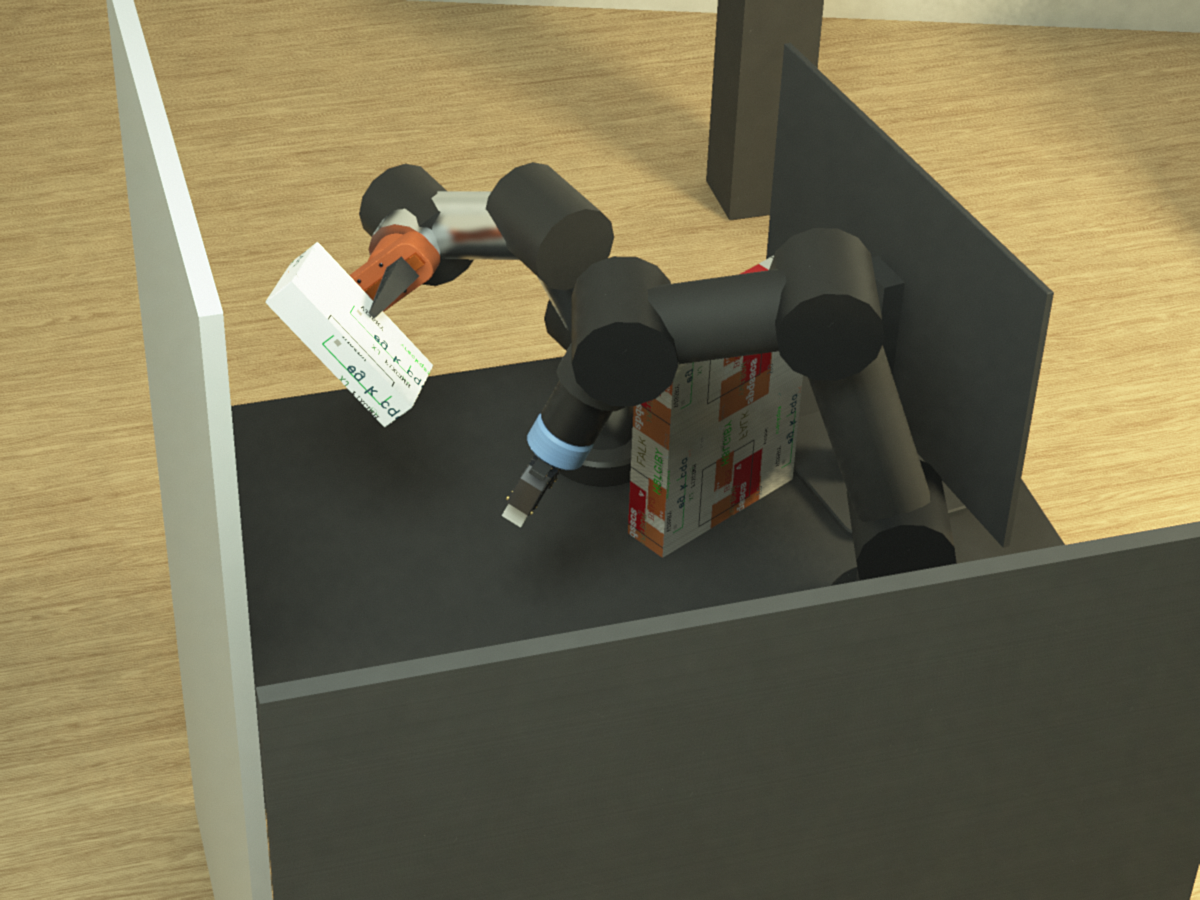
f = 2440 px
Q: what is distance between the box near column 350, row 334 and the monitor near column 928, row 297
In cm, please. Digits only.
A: 61
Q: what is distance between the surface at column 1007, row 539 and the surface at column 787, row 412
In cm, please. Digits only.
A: 30
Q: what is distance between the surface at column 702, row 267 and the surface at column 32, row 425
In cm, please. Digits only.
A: 119
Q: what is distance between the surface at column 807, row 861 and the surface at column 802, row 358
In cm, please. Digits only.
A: 48
